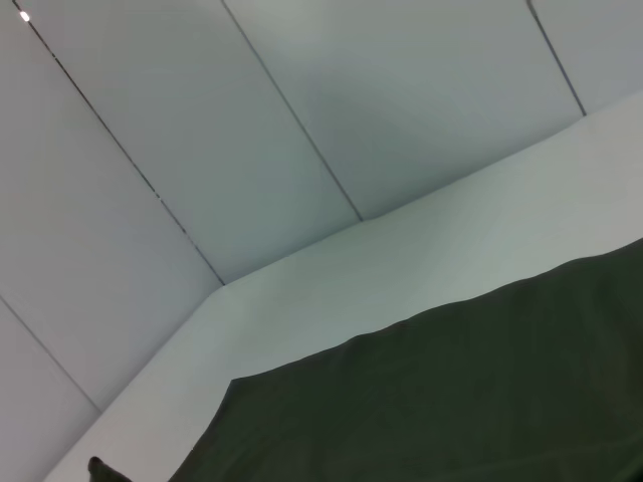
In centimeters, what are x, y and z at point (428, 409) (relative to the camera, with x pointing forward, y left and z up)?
(47.8, -8.0, -12.9)

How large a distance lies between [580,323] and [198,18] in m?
0.783

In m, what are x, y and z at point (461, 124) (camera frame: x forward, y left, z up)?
(0.937, -0.207, 0.185)

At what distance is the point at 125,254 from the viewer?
1126 millimetres

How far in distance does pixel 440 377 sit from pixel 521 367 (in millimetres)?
76

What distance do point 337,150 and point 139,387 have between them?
1.703 ft

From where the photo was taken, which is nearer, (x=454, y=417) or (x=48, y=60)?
(x=454, y=417)

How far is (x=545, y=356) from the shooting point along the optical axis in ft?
1.472

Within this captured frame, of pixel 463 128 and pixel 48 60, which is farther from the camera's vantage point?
pixel 48 60

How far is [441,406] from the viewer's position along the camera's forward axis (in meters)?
0.472

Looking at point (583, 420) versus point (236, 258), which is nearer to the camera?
point (583, 420)

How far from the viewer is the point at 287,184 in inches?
43.09

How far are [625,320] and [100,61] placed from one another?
0.957 m

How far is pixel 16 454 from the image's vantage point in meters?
0.892

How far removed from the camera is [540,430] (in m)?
0.388

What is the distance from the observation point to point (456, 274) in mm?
669

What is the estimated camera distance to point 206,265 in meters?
1.268
